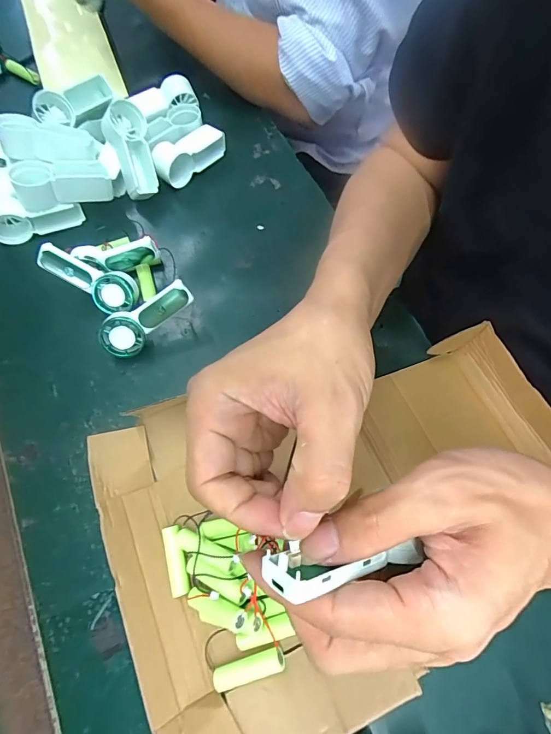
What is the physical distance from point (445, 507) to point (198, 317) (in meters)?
0.30

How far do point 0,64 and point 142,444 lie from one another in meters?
0.63

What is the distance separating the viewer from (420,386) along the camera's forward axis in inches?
13.75

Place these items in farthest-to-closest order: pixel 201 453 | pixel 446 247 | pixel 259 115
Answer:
pixel 259 115
pixel 446 247
pixel 201 453

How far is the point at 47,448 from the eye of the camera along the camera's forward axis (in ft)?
1.14

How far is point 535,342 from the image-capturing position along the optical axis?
0.30m

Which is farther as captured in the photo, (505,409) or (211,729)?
(505,409)

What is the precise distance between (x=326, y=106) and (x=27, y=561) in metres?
0.56

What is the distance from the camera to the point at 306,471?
0.504ft

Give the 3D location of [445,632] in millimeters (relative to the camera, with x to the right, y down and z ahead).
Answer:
(60, 94, 139)

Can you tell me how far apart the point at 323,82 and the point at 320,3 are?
6.7 centimetres

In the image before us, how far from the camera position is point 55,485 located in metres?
0.33

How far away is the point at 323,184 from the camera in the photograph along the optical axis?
69.1 centimetres

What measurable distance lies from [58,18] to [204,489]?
90.1 centimetres

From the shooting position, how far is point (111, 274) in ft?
1.22

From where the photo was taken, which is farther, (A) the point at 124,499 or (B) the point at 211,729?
(A) the point at 124,499

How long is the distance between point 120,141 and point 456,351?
414mm

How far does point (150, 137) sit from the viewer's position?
0.45m

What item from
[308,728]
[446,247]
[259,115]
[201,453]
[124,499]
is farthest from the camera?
[259,115]

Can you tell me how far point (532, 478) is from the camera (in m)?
0.17

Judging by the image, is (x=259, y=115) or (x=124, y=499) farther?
(x=259, y=115)

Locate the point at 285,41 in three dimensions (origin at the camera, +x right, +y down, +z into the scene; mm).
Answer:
(11, -357, 431)

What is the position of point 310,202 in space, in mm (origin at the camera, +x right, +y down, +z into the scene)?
(39, -185, 443)
